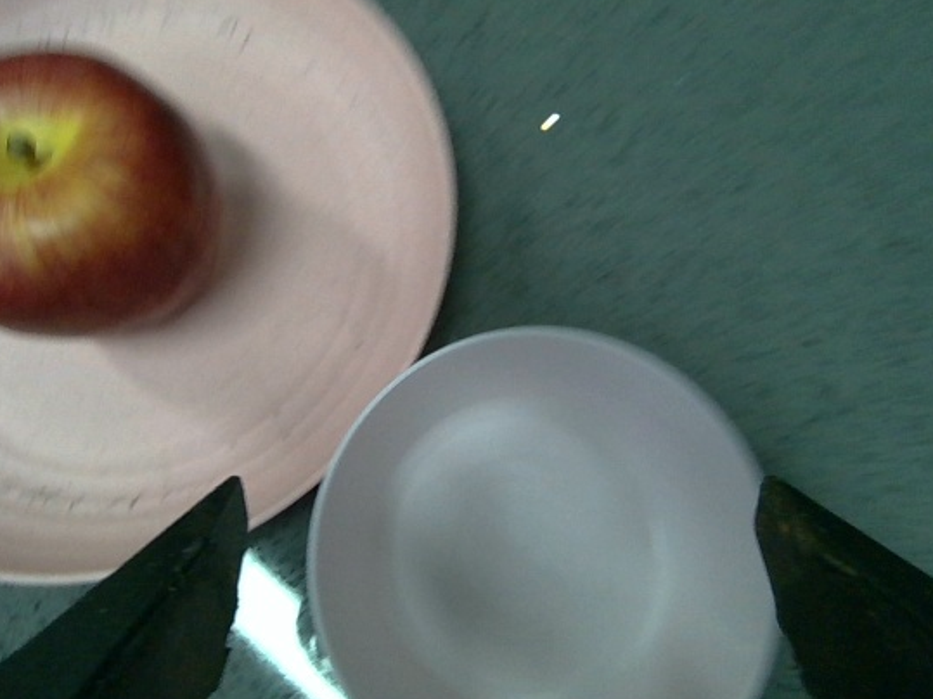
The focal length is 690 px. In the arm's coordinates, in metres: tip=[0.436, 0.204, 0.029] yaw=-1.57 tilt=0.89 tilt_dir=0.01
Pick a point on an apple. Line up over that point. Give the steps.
Apple: pixel (52, 201)
Going straight down, the gripper lands at: (456, 555)
Gap right in the image ≈ -0.102 m
Gap up in the image ≈ 0.075 m
Image right, in the arm's axes = (cos(yaw), sin(yaw)) = (cos(-1.57), sin(-1.57)) = (0.001, -1.000)
Image up, in the arm's axes = (-sin(yaw), cos(yaw)) = (1.000, 0.001)
Move = gap right × image right + gap up × image up = -0.102 × (0.001, -1.000) + 0.075 × (1.000, 0.001) = (0.075, 0.102) m
New position = tip + move = (0.436, 0.204) + (0.075, 0.102) = (0.511, 0.306) m
Length of the move = √(0.075² + 0.102²) = 0.127 m
Lined up to begin with (within 0.02 m)? 0.127 ≥ 0.02, so no
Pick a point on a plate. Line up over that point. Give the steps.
Plate: pixel (37, 457)
Going straight down, the gripper lands at: (456, 555)
Gap right in the image ≈ -0.137 m
Gap up in the image ≈ 0.027 m
Image right, in the arm's axes = (cos(yaw), sin(yaw)) = (cos(-1.57), sin(-1.57)) = (0.001, -1.000)
Image up, in the arm's axes = (-sin(yaw), cos(yaw)) = (1.000, 0.001)
Move = gap right × image right + gap up × image up = -0.137 × (0.001, -1.000) + 0.027 × (1.000, 0.001) = (0.027, 0.137) m
New position = tip + move = (0.436, 0.204) + (0.027, 0.137) = (0.463, 0.341) m
Length of the move = √(0.027² + 0.137²) = 0.140 m
Lined up to begin with (within 0.02 m)? 0.140 ≥ 0.02, so no
